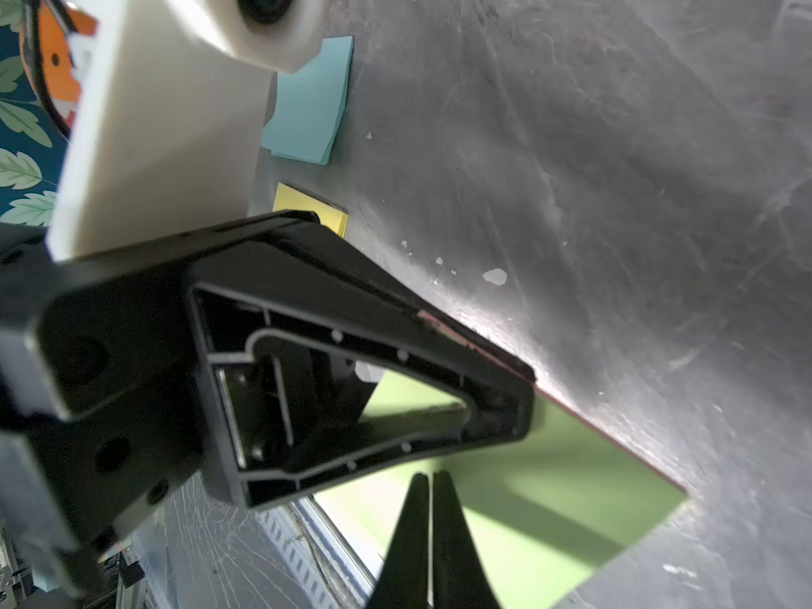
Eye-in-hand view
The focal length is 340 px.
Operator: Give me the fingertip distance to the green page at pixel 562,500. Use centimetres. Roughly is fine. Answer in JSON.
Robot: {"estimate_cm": 4}
